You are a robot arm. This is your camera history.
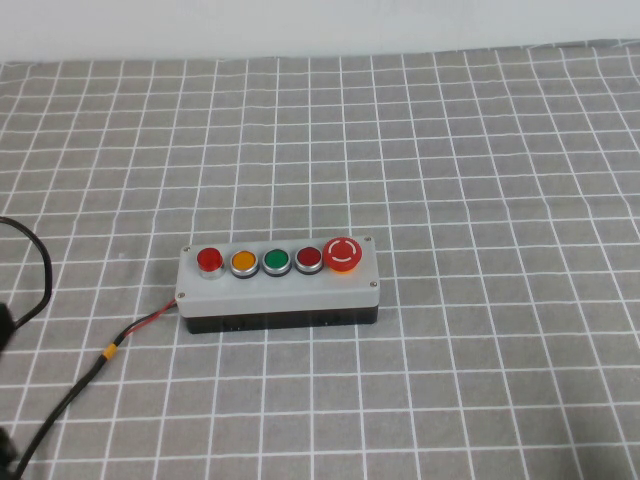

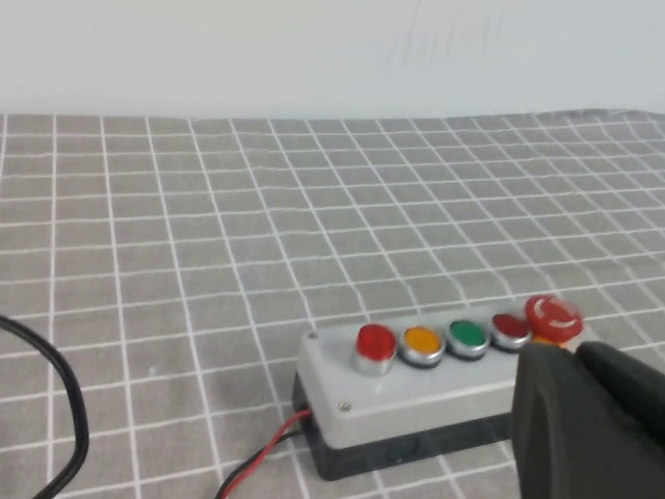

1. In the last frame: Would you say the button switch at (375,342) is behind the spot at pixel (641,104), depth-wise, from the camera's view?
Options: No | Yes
No
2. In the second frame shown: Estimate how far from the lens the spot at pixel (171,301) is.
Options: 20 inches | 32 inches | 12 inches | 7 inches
20 inches
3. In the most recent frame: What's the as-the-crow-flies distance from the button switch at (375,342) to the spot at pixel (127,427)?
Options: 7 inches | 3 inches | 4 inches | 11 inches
7 inches
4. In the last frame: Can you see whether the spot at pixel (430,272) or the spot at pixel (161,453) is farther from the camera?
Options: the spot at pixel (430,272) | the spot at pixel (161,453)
the spot at pixel (430,272)
